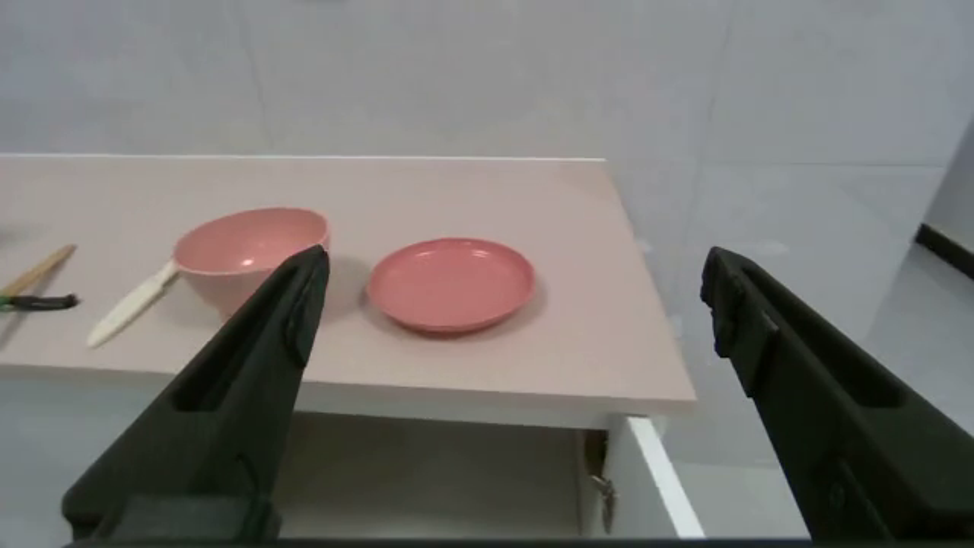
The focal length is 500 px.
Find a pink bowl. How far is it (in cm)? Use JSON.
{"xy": [235, 248], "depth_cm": 52.4}
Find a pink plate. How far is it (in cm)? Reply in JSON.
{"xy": [451, 283], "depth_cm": 52.3}
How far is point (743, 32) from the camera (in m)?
0.745
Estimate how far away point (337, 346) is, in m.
0.441
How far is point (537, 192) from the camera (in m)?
0.723
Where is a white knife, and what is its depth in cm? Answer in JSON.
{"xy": [137, 302], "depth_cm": 50.3}
